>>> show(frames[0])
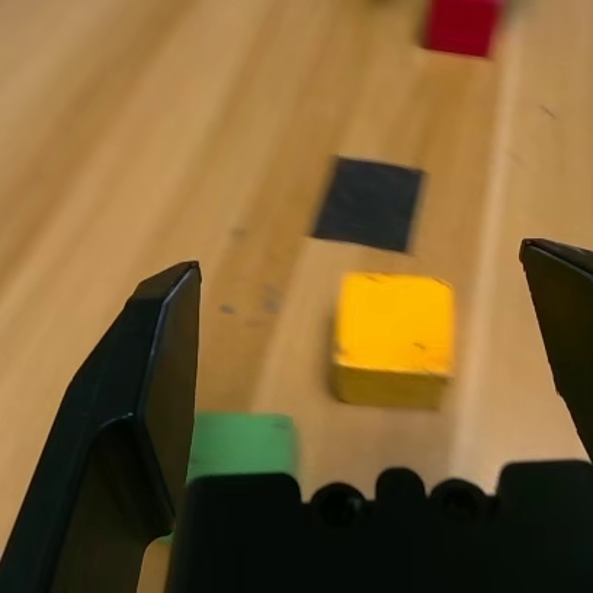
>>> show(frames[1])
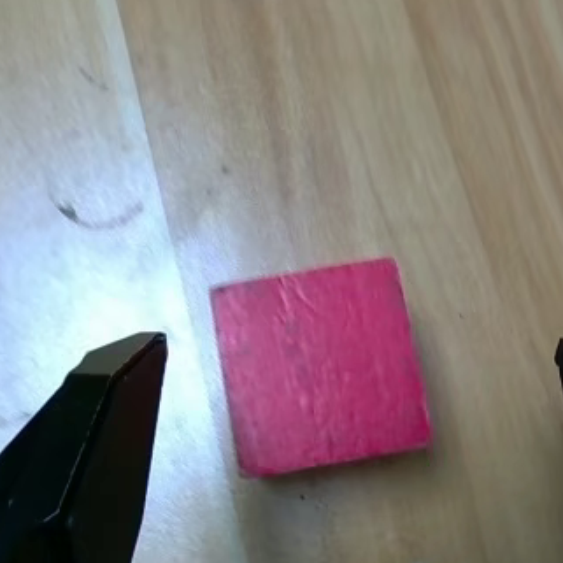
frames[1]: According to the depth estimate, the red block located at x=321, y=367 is 6 in from the camera.
